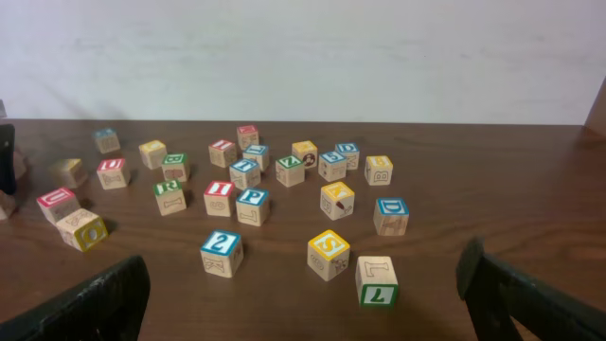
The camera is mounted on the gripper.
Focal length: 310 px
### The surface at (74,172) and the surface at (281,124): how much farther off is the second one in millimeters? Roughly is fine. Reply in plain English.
Compared with the surface at (74,172), the surface at (281,124) is farther from the lens by 194 millimetres.

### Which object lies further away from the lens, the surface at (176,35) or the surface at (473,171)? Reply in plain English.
Depth comparison of the surface at (176,35) and the surface at (473,171): the farther is the surface at (176,35).

